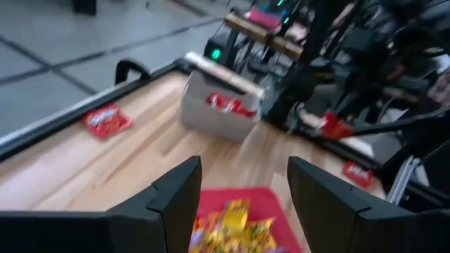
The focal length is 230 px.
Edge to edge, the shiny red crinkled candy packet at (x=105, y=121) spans 74mm.
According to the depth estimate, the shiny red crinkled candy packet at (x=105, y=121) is 470mm from the camera.
